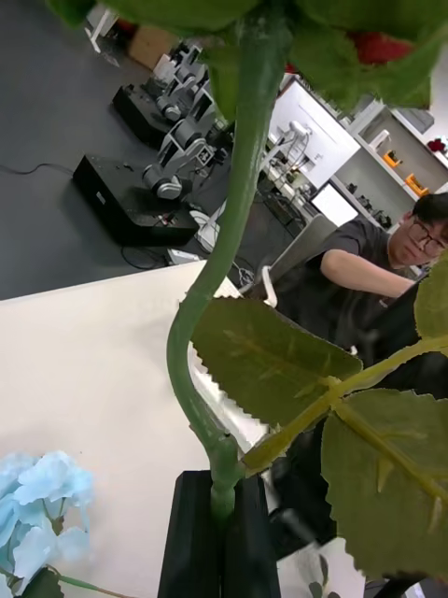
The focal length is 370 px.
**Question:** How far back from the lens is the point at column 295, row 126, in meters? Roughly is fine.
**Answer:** 2.60

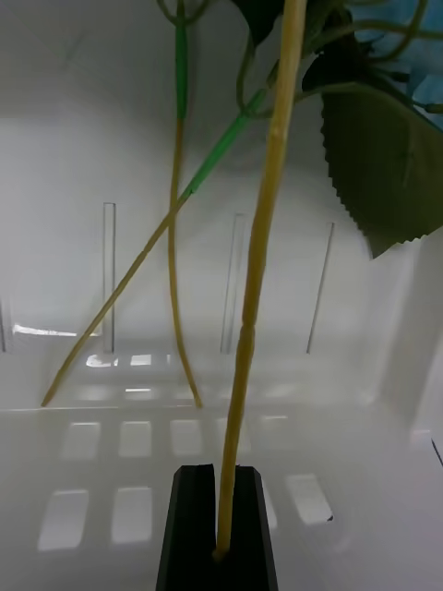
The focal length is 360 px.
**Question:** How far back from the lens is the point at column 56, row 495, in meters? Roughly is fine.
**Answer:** 0.15

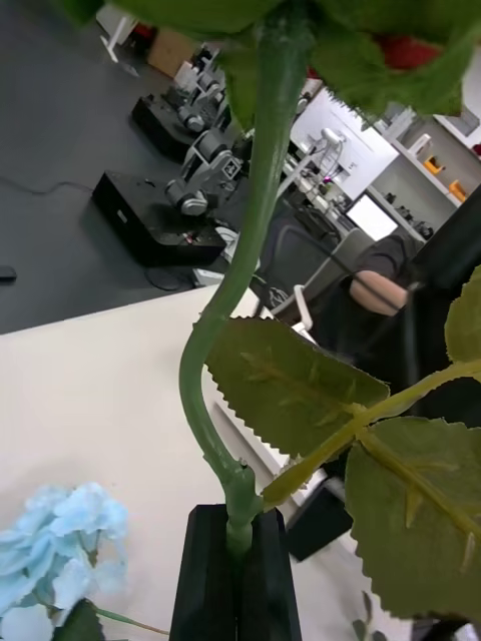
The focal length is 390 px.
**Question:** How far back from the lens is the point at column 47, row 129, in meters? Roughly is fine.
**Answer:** 2.44

